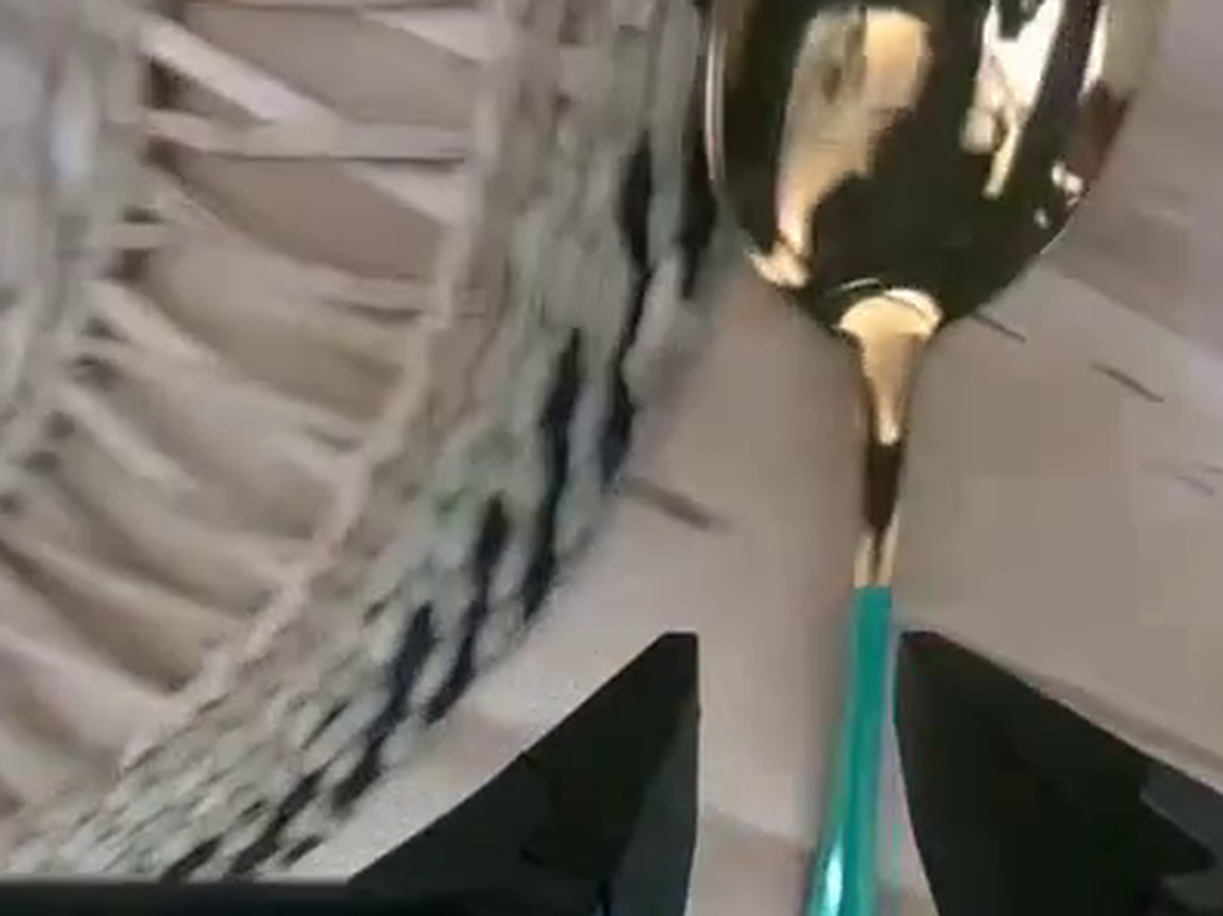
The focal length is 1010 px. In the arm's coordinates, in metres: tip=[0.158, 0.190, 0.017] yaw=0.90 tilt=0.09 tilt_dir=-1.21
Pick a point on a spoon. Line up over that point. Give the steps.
Spoon: pixel (930, 57)
Going straight down, the gripper lands at: (790, 560)
Error right in the picture ≈ 0.012 m
Error up in the picture ≈ 0.061 m
Picture right, in the arm's axes = (cos(yaw), sin(yaw)) = (cos(0.90), sin(0.90)) = (0.622, 0.783)
Picture up, in the arm's axes = (-sin(yaw), cos(yaw)) = (-0.783, 0.622)
Move = error right × picture right + error up × picture up = 0.012 × (0.622, 0.783) + 0.061 × (-0.783, 0.622) = (-0.040, 0.047) m
Goal = tip + move = (0.158, 0.190) + (-0.040, 0.047) = (0.118, 0.237) m
Distance to move = √((-0.040)² + 0.047²) = 0.062 m
Lined up to begin with (within 0.02 m)? 0.062 ≥ 0.02, so no
